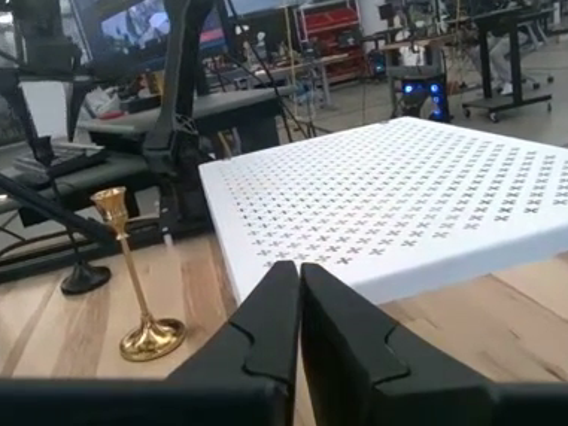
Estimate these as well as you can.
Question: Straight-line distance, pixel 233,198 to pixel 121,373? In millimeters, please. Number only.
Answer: 212

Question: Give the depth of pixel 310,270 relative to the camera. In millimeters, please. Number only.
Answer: 100

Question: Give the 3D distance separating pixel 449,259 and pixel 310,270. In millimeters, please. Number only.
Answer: 132

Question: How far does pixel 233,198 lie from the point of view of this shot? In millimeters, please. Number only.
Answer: 358

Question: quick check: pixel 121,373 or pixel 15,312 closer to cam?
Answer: pixel 121,373

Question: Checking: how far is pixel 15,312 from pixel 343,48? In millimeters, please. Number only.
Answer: 4332

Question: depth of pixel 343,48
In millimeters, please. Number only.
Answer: 4510

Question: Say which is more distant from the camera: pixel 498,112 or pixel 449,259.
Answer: pixel 498,112

